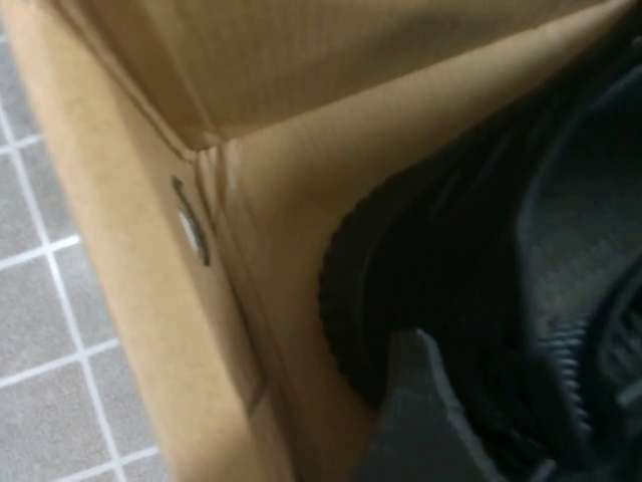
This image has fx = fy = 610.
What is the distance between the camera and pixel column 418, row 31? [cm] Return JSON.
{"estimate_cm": 18.6}
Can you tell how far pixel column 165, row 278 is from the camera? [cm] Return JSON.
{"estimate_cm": 9.8}
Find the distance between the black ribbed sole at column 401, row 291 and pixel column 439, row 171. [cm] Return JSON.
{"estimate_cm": 5.1}
